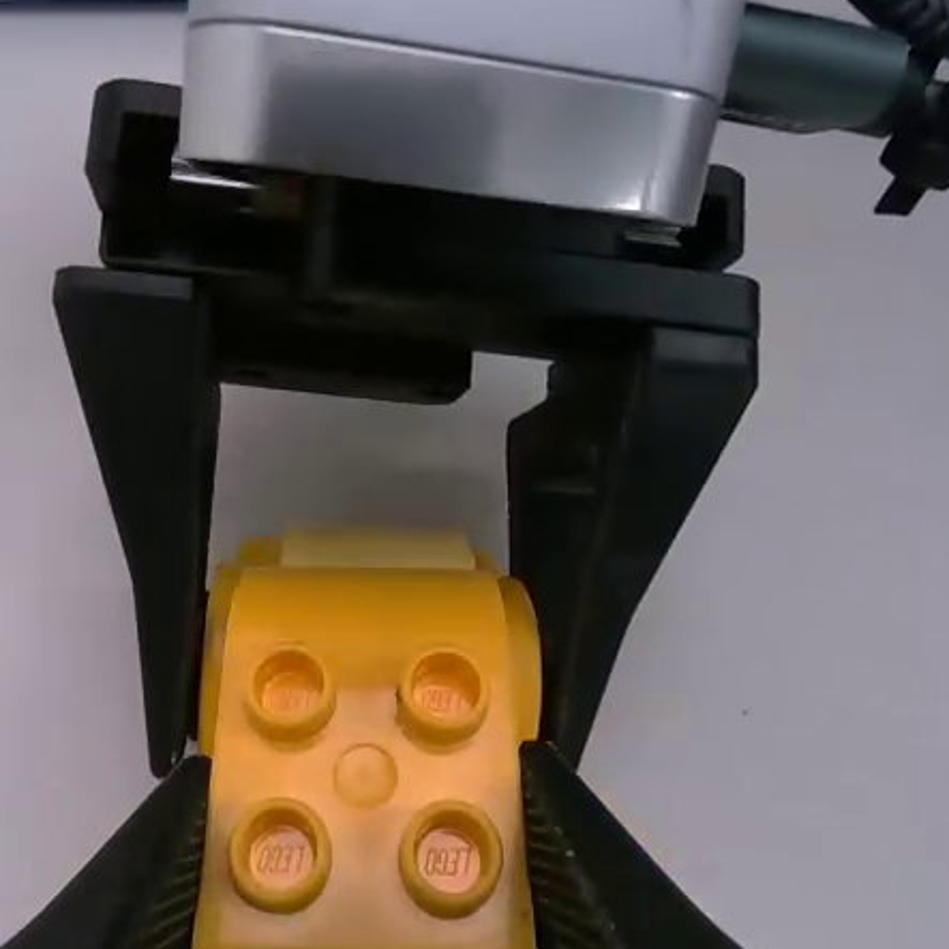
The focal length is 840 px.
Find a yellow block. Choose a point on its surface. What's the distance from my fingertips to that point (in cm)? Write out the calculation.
Where the fingertips would meet: pixel (365, 795), depth ≈ 9.5 cm
Yellow block: pixel (367, 913), depth ≈ 7.8 cm
Ahead = object depth − fingertip depth = 7.8 − 9.5 = -1.7 cm
Right of the fingertips ≈ 0.0 cm
Down from the fingertips ≈ 0.5 cm
Distance = √(ahead² + right² + down²) = √((-1.7)² + 0.0² + 0.5²) = 1.8 cm
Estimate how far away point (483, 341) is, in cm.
13.2
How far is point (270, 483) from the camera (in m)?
0.208
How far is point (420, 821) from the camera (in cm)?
8.0
